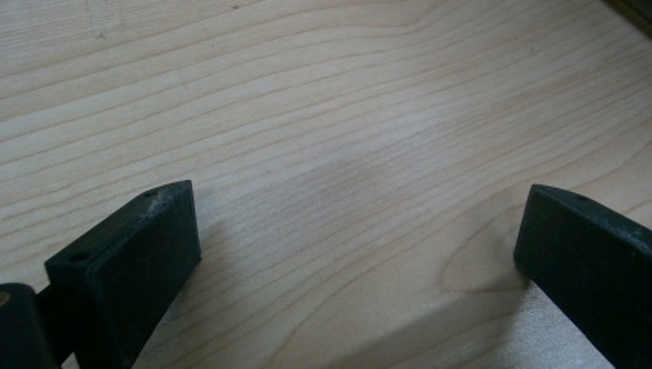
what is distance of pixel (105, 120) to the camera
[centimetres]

Close to 11.4 centimetres.

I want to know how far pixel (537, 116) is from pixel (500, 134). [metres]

~0.017 metres

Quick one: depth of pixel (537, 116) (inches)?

That's 4.5 inches.

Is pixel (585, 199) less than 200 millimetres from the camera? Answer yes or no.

Yes.

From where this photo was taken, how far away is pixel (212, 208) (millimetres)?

About 100 millimetres from the camera.

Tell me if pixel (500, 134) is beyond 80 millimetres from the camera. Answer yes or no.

Yes.

